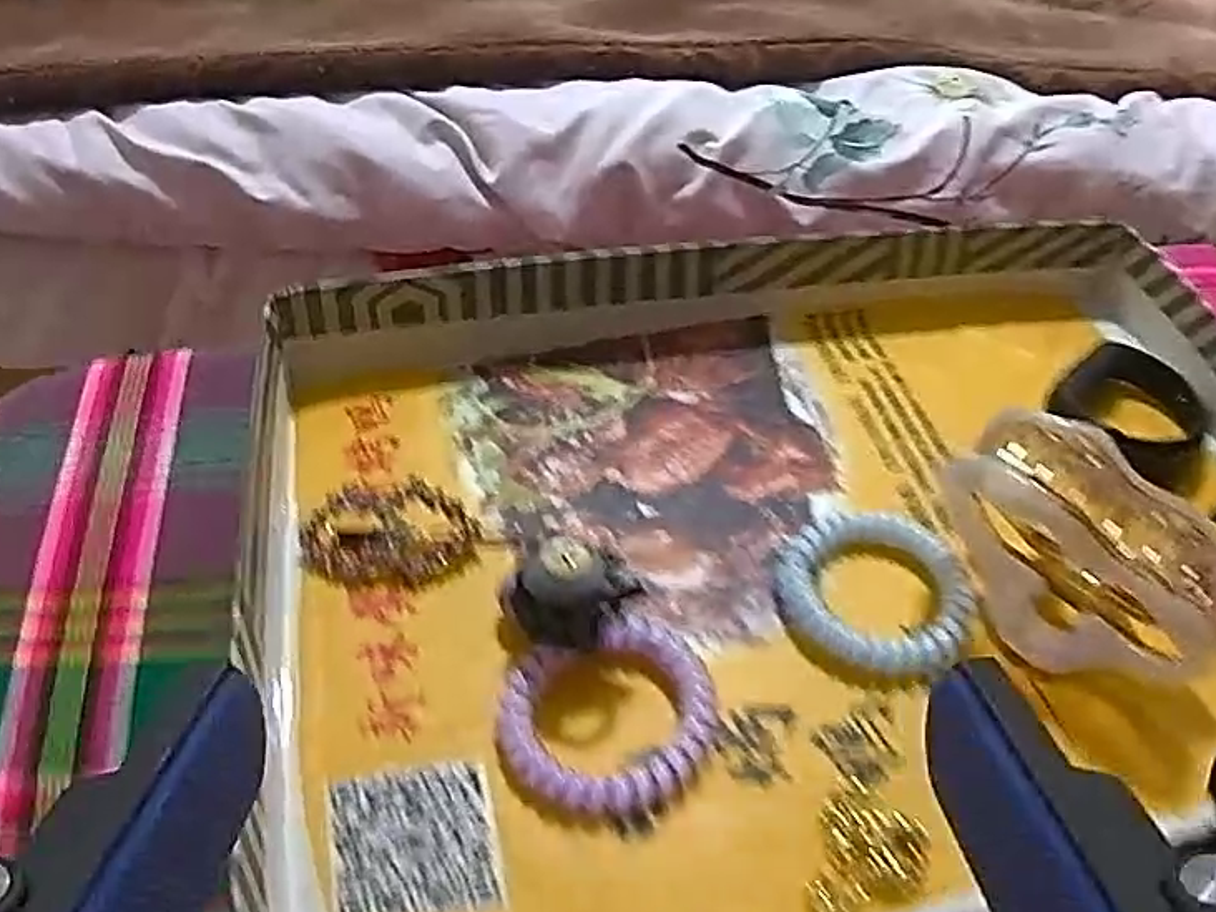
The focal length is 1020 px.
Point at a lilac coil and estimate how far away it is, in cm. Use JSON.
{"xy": [655, 781], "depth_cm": 22.2}
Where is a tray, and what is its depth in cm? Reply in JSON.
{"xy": [406, 886], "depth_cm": 20.9}
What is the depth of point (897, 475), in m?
0.304
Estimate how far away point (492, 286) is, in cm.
33.4
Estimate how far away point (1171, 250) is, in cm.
41.9
